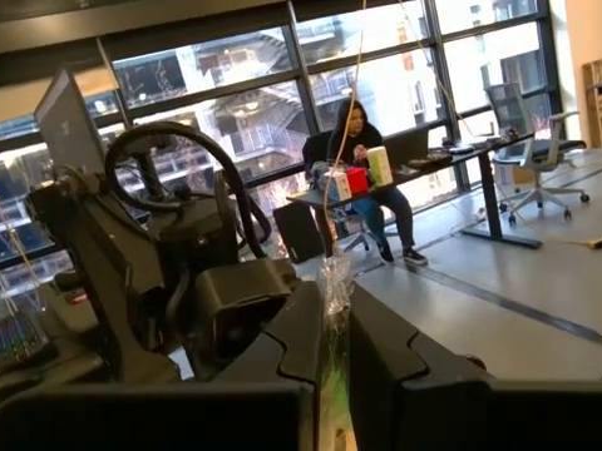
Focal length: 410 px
Need the farther of the surface at (x=458, y=125) and the surface at (x=179, y=92) from the camera.
=> Ranking the surface at (x=458, y=125) and the surface at (x=179, y=92) by depth, the farther comes out as the surface at (x=458, y=125).
Judging by depth only, is the surface at (x=80, y=382) nearer to the viewer than the surface at (x=482, y=26)?
=> yes
Could you check if the surface at (x=97, y=79) is closer to the camera than 6 m?
=> yes
